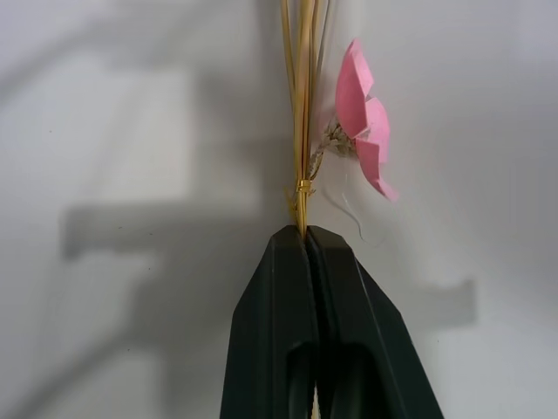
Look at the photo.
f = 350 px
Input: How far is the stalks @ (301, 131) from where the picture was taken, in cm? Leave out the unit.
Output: 10.5
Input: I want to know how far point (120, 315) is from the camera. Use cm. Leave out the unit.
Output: 9.9
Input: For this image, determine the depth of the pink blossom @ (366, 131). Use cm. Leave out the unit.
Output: 9.6
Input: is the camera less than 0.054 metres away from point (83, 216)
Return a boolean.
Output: False
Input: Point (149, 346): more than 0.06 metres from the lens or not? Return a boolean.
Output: True
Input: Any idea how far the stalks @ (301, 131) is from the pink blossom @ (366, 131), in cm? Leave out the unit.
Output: 2.0
